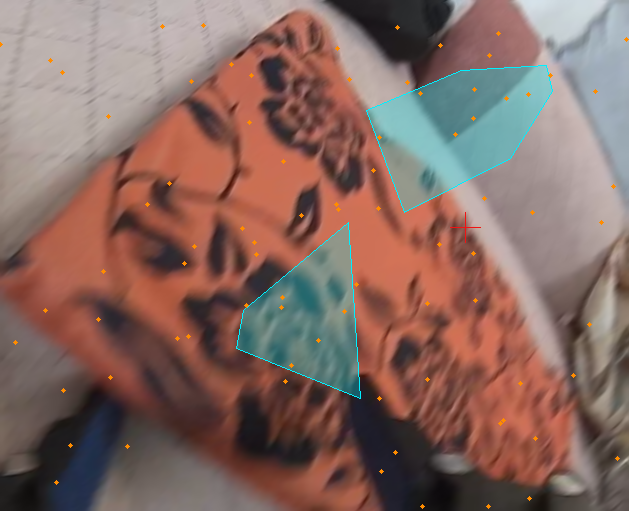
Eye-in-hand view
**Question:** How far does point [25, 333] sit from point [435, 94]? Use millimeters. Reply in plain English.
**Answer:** The real-world distance between point [435, 94] and point [25, 333] is approximately 486 mm.

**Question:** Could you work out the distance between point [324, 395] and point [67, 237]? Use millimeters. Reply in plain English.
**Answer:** The straight-line distance between point [324, 395] and point [67, 237] is 88 mm.

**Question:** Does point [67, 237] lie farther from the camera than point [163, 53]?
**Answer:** no

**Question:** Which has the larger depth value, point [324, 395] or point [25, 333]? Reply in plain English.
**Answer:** Of point [324, 395] and point [25, 333], the one sitting further away is point [324, 395].

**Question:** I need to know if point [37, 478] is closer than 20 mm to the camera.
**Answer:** no

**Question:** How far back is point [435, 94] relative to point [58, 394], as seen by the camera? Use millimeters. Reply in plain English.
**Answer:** Point [435, 94] is more remote from the camera than point [58, 394] by 376 mm.

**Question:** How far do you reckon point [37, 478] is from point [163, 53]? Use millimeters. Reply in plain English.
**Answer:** The 3D distance between point [37, 478] and point [163, 53] comes to 172 mm.

